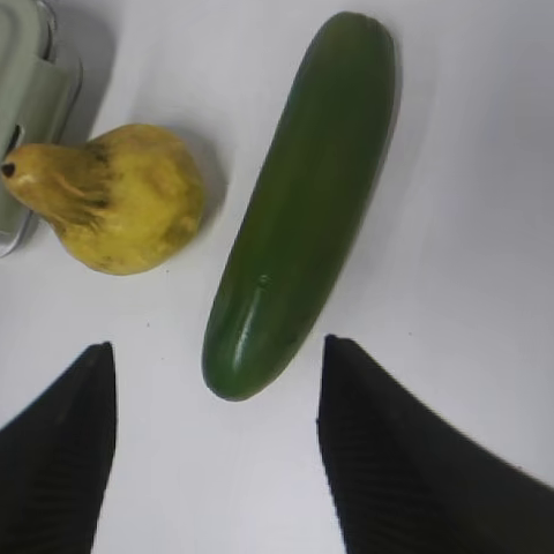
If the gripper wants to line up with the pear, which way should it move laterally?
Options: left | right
left
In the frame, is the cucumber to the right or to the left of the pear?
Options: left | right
right
